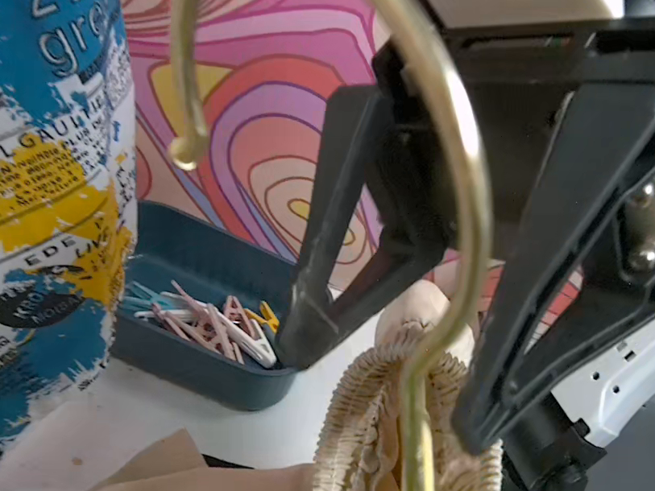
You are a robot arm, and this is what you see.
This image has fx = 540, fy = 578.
Which is farther from the spot the photo was taken from, the spot at pixel column 10, row 480 or the spot at pixel column 349, row 50? Answer in JSON.
Answer:
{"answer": "spot at pixel column 349, row 50"}
Judging from the image, how far is the spot at pixel column 10, row 480 from the spot at pixel column 209, row 281 in inches? Answer in JSON.
Answer:
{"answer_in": 11.6}
How far from the camera would you say the spot at pixel column 561, row 163 is in inches? Answer in JSON.
Answer:
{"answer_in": 5.0}
What's the depth of the spot at pixel column 78, row 356 in this frame in inches? Answer in JSON.
Answer:
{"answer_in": 14.8}
